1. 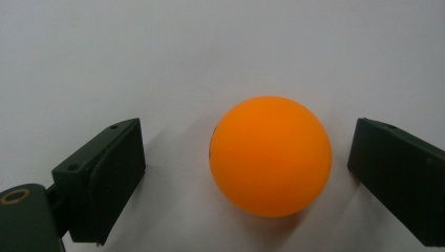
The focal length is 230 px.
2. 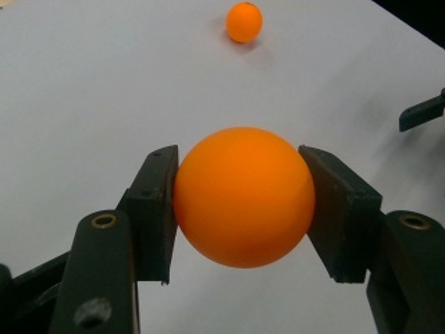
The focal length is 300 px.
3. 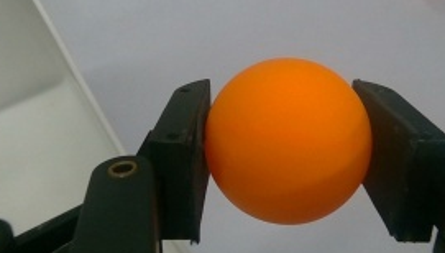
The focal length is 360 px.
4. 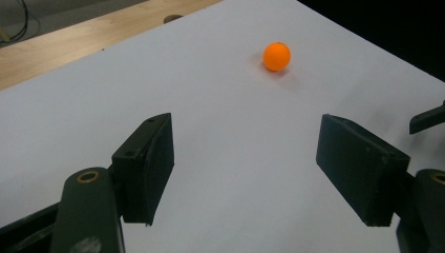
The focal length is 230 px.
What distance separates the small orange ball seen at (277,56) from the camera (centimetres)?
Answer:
32.1
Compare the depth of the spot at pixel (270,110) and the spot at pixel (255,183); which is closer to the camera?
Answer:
spot at pixel (255,183)
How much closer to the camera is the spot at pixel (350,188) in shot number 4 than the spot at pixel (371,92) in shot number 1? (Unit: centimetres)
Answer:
2.9
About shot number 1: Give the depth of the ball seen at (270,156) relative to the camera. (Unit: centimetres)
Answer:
6.4
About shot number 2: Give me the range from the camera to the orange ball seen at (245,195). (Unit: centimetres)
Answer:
7.9
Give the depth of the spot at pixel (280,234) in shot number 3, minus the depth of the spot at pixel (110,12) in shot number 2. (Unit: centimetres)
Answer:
-6.4
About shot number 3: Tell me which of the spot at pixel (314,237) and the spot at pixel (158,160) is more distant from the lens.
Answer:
spot at pixel (314,237)
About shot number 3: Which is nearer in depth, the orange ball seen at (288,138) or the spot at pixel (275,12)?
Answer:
orange ball seen at (288,138)
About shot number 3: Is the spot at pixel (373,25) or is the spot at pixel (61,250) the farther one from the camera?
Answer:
spot at pixel (373,25)
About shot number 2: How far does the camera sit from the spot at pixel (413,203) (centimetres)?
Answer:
30.6
